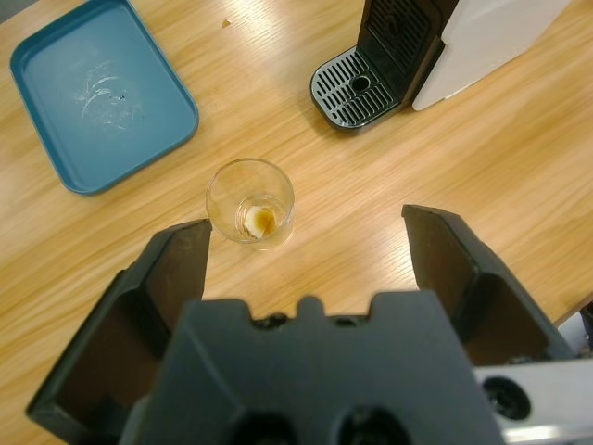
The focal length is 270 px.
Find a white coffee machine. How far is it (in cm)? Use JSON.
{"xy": [481, 37], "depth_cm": 22.8}
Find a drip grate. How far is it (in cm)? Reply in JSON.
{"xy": [357, 85], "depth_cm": 29.7}
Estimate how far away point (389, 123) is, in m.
0.315
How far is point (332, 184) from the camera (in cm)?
30.5
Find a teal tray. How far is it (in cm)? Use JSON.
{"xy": [97, 93], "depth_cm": 32.2}
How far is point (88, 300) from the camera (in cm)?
28.9
